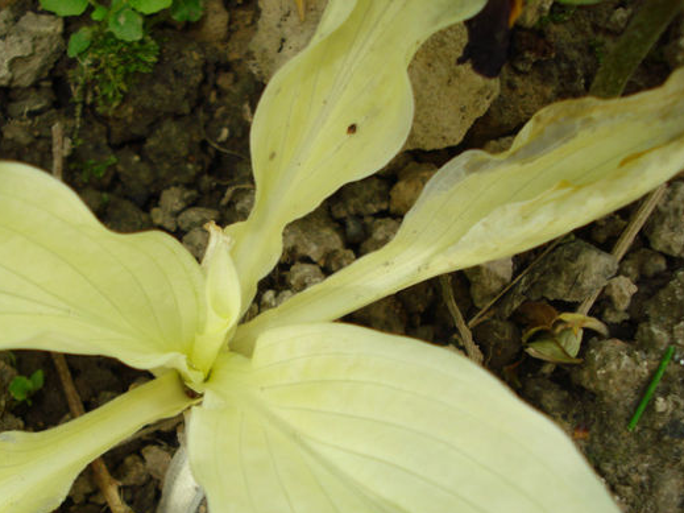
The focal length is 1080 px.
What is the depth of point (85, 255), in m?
0.259
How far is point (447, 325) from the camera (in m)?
0.323
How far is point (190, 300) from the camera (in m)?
0.279
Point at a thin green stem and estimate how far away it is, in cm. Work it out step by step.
Location: (651, 388)
Edges: (629, 430), (672, 344)
Span in the image = sqrt((672 - 629)^2 + (430 - 344)^2) = 96 px
Physical span ≈ 2.6 cm
Distance = focal length * physical span / span in the image = 1080 * 2.6 / 96 = 29.2 cm
